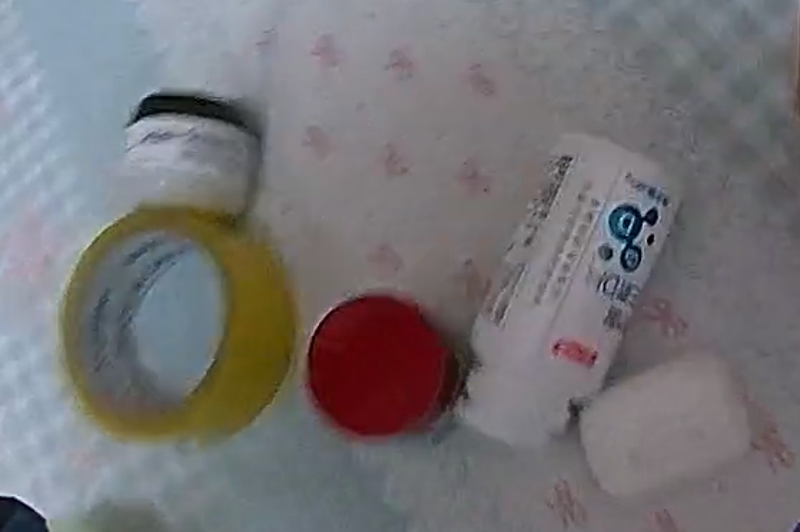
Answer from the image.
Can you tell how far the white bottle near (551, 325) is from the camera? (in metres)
0.283m.

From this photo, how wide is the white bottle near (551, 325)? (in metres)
0.047m.

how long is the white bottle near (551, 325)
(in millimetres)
108mm.

